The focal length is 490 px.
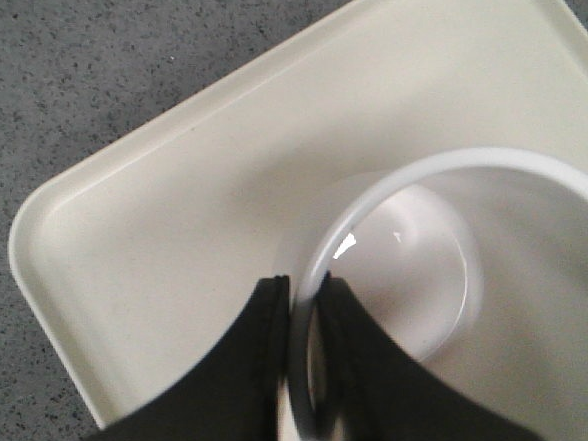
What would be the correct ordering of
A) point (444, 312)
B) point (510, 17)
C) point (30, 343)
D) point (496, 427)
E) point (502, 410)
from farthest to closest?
point (510, 17) → point (30, 343) → point (444, 312) → point (502, 410) → point (496, 427)

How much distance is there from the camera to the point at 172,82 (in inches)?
10.02

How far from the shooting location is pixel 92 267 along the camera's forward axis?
24.2 cm

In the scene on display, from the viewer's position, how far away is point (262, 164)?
250mm

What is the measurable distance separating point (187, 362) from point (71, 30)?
0.180 m

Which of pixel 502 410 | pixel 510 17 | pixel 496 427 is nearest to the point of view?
pixel 496 427

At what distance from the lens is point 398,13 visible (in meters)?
0.260

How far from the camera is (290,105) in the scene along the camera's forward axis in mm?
253

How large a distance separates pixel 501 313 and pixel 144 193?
170 mm

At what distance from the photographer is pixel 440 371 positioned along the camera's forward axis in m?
0.187

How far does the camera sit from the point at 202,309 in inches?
9.54

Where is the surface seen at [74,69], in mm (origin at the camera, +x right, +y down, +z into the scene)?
(-113, -78, 254)

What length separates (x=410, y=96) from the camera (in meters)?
0.256

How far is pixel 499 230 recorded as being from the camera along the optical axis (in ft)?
0.553

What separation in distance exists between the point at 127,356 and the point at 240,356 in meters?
0.177

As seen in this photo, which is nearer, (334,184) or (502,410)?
(502,410)

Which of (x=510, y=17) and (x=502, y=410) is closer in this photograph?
(x=502, y=410)

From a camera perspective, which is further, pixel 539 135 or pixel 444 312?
pixel 539 135

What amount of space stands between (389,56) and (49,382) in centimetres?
23.4

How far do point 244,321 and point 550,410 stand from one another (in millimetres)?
107

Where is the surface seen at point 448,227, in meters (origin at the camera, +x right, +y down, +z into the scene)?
(0.060, 0.003, 0.190)

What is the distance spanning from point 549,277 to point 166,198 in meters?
0.173

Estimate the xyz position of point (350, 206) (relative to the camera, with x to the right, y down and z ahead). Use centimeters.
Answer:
(1.3, -0.3, 11.0)
